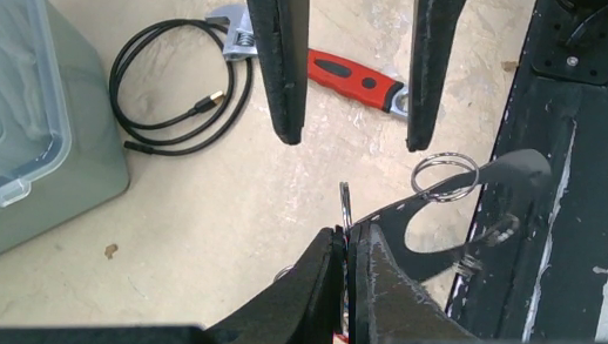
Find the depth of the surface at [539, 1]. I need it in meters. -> 0.460 meters
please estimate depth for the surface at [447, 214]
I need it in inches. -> 16.9 inches
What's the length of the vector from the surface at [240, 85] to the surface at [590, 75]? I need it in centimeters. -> 34.1 centimeters
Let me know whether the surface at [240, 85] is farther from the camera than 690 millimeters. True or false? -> False
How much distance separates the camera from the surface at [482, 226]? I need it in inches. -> 16.4 inches
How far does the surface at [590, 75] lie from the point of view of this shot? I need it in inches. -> 16.3 inches
